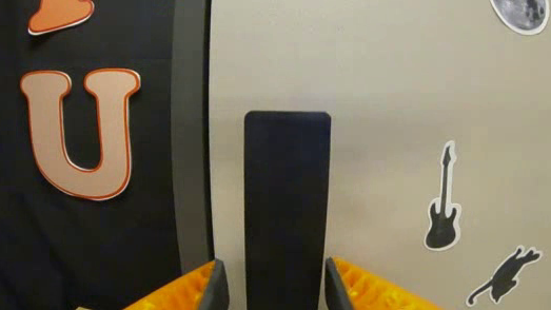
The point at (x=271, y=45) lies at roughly 17.0 cm from the camera.
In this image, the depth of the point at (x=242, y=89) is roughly 17.3 cm.
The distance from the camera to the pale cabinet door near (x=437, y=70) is 17.1 cm.
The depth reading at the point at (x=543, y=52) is 16.4 cm.
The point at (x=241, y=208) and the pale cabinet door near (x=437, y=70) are 14.0 cm apart.
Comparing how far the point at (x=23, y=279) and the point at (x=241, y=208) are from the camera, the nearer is the point at (x=241, y=208).
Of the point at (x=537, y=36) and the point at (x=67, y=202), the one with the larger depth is the point at (x=67, y=202).
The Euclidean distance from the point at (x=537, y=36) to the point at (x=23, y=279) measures 97.6 cm.
